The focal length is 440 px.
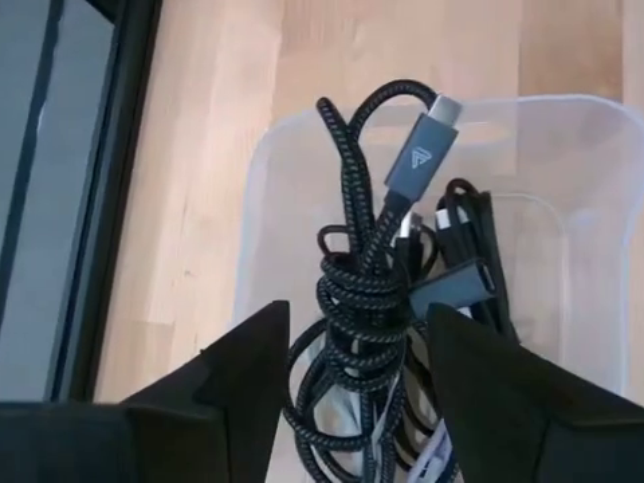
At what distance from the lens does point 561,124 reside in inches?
8.75

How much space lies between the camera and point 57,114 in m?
1.512

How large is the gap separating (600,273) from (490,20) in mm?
150

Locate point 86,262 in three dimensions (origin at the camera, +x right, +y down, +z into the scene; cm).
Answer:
(-15.3, 1.4, 27.9)

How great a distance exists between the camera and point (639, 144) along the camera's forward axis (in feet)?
0.687

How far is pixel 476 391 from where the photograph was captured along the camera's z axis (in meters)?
0.079

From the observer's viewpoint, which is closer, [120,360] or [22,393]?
[120,360]

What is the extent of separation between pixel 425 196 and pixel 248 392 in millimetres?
188

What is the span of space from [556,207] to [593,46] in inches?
3.50

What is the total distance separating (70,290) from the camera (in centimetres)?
27.6

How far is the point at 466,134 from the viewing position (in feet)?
0.774

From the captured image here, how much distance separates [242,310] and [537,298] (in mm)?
158

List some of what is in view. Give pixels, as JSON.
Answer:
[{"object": "black braided USB-C cable", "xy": [364, 269]}]

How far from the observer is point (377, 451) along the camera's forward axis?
185 mm

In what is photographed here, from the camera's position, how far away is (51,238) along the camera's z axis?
4.558 ft

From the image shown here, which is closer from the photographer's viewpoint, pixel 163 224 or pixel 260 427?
pixel 260 427

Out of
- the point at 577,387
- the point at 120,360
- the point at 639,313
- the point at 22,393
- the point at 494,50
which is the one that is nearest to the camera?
the point at 577,387

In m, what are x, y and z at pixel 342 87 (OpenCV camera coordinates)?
(0.012, -0.093, 0.263)
